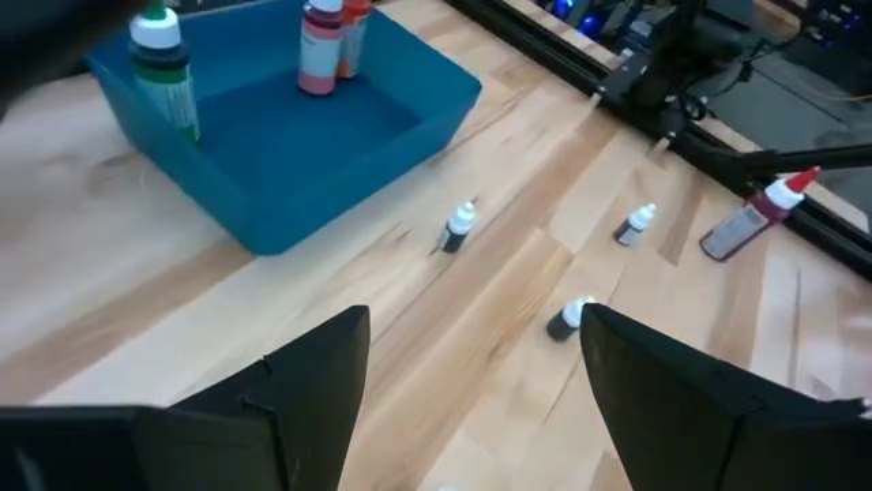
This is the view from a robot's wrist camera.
<question>the blue tray or the white cap at (x=156, y=33) nearer to camera</question>
<answer>That's the white cap.</answer>
<question>How far off is the white cap at (x=156, y=33) from the blue tray at (x=294, y=154)?</question>
<answer>About 5.1 inches, straight-line.</answer>
<question>Test: the red bottle at (x=765, y=212) width greater than 3 inches?</question>
<answer>no</answer>
